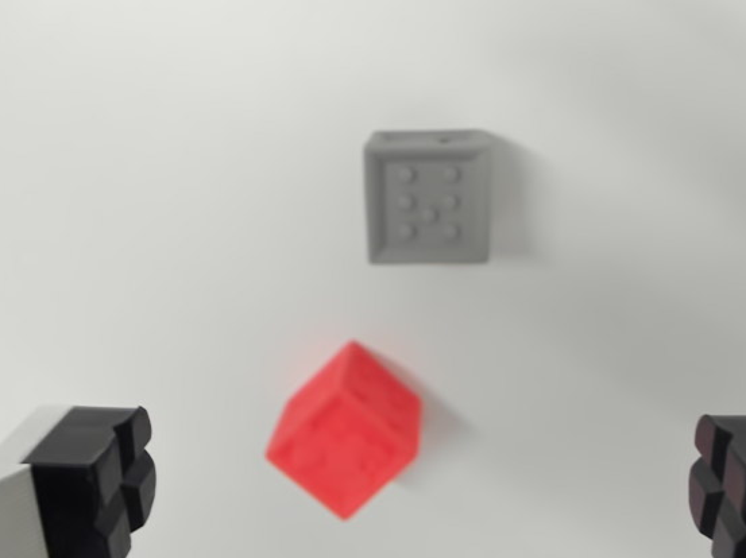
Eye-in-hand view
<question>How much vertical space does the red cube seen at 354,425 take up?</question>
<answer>56 millimeters</answer>
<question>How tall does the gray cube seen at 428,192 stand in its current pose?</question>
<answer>54 millimeters</answer>
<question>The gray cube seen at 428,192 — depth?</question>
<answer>298 millimeters</answer>
